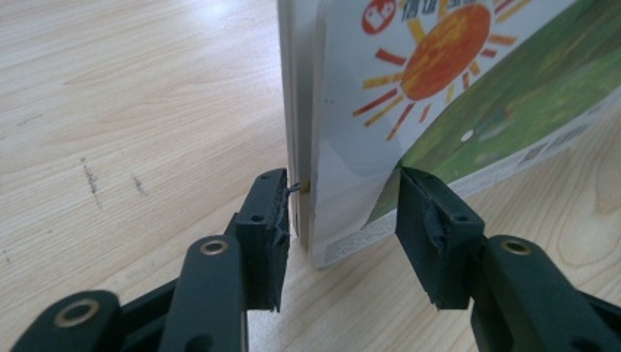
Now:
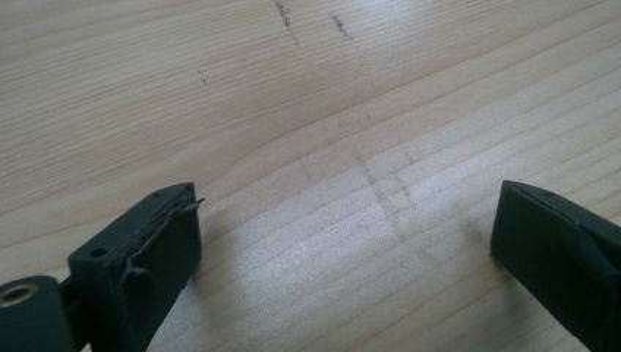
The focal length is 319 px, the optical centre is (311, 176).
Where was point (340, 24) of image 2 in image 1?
[139, 183]
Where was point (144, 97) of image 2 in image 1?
out of view
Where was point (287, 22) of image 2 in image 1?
[94, 189]
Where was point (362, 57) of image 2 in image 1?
[153, 211]
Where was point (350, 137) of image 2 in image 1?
[136, 286]
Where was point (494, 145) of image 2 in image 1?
hidden
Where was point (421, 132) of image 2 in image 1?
hidden
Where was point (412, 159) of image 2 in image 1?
hidden
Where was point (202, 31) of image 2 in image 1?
[14, 210]
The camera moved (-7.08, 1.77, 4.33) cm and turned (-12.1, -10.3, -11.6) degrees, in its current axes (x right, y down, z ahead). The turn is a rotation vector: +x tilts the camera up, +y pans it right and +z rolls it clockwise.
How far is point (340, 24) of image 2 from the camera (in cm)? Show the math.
Same point in image 1: (139, 183)
Lens distortion: small
With the camera's turn undone = (139, 183) rotated by (12.1, 10.3, 11.6) degrees = (212, 89)
Disparity in x = 212 - 340 = -128 px
Pixels from centre = 212 - 311 = -99 px
Depth = (focal length * move right - pixels from centre * move ahead) / disparity = (319 * (-7.08) - (-99) * 4.33) / (-128) = (-2258.52 - (-428.67)) / (-128) = -1829.85 / (-128) = 14.3 cm
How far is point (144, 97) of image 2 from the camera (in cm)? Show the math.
Same point in image 1: out of view, so can't triangulate
Estimated depth ~ 12.8 cm
